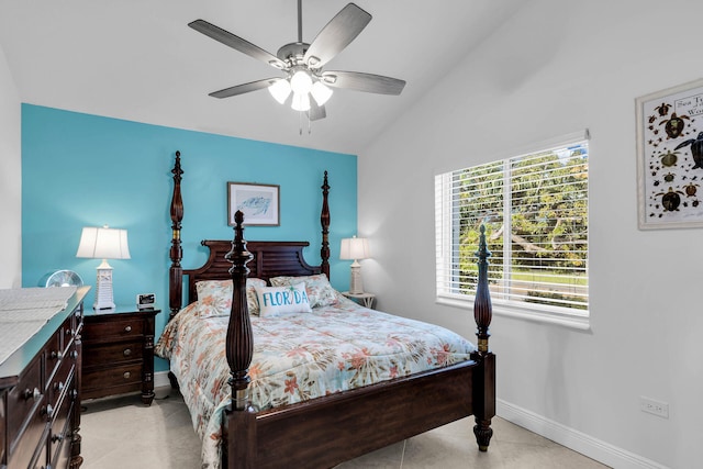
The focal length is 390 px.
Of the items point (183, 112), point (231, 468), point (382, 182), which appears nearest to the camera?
point (231, 468)

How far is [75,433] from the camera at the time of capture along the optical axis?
216cm

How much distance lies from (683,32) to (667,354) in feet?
5.74

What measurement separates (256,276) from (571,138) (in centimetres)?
306

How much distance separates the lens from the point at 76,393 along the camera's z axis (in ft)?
6.97

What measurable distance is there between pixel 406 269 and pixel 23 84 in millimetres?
3580

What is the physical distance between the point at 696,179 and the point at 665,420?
52.0 inches

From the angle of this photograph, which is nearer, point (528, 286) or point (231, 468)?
point (231, 468)

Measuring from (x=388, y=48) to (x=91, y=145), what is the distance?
265cm

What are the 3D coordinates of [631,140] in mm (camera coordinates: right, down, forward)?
(1656, -560, 2314)

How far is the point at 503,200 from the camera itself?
318cm

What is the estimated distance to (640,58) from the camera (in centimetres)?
228

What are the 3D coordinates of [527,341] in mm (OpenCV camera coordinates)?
(1293, 782, 2865)

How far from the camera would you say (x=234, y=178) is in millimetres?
4035

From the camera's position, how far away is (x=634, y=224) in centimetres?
230

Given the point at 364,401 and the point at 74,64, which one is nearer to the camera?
the point at 364,401

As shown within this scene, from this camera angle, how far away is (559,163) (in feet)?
9.04

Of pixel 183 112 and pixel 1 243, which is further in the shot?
pixel 183 112

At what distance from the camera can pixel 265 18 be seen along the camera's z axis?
104 inches

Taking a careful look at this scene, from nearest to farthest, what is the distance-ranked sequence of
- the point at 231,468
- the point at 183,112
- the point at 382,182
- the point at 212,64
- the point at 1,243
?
1. the point at 231,468
2. the point at 1,243
3. the point at 212,64
4. the point at 183,112
5. the point at 382,182

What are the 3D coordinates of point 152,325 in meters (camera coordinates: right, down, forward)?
(-1.65, 0.76, 3.24)

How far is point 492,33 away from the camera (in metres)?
3.14

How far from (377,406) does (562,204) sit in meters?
1.88
